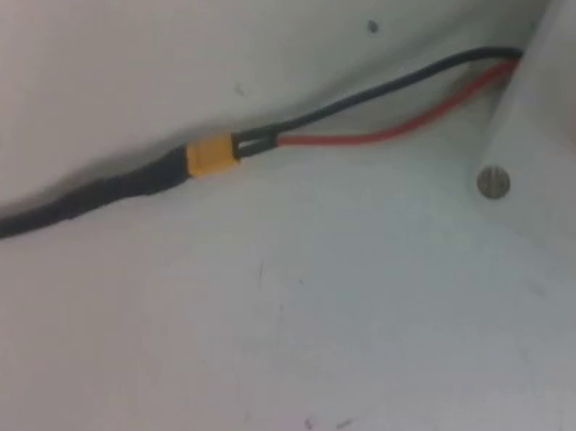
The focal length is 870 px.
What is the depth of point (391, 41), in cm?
25.6
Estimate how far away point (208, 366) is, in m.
0.285
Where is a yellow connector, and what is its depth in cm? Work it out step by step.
Pixel: (212, 156)
Edges: (187, 160), (232, 150)
Apparent size = √((232 - 187)² + (160 - 150)²) = 46 px
Actual size ≈ 1.4 cm
Distance = focal length · actual size / apparent size = 870 · 1.4 / 46 = 26.5 cm
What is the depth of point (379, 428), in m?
0.278
